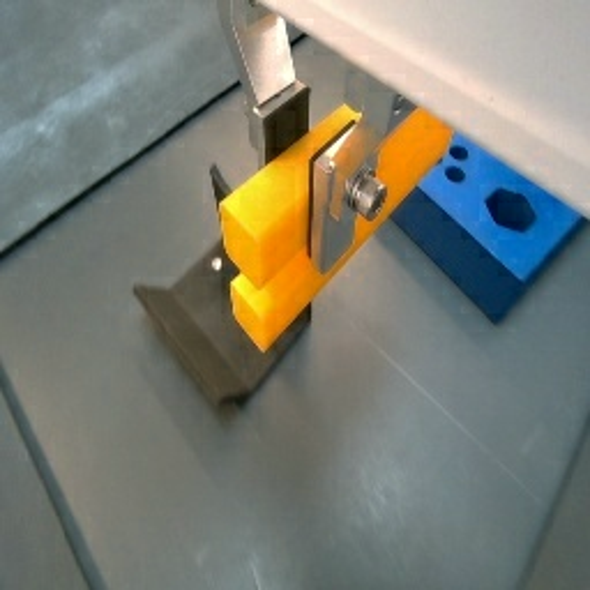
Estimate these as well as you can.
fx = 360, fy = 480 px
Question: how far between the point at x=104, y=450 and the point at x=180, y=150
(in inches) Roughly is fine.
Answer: approximately 11 inches

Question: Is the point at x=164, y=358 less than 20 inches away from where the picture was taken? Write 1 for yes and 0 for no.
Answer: 1

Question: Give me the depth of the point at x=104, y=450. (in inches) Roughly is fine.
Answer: approximately 11 inches

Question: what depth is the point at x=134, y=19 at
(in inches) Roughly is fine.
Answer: approximately 18 inches

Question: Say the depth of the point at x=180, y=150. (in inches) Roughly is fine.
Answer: approximately 18 inches

